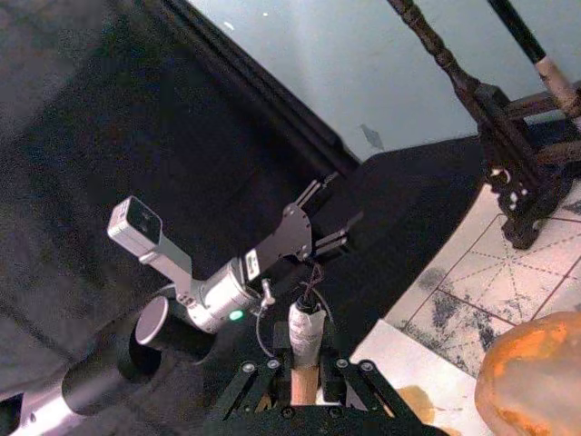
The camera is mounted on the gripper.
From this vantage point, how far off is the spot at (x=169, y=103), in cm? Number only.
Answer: 86.1
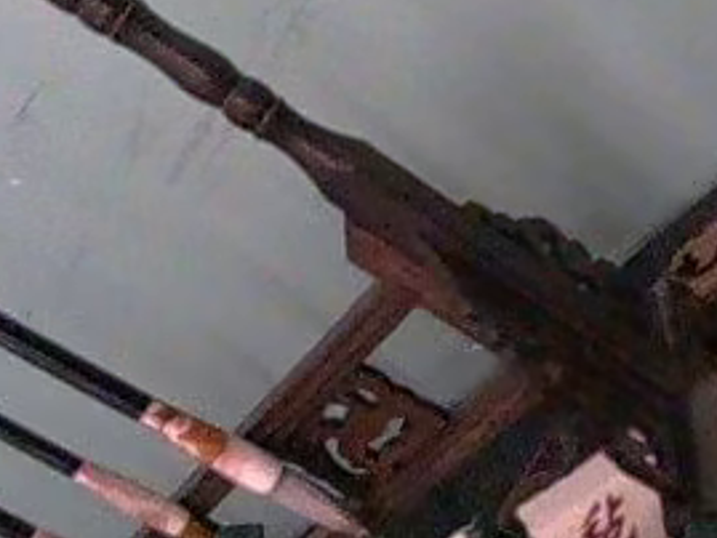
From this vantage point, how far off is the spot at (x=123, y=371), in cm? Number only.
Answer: 49.0
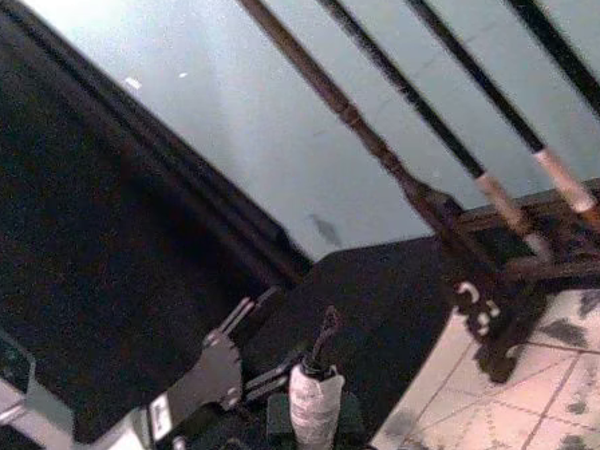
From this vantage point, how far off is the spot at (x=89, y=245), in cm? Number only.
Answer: 89.8
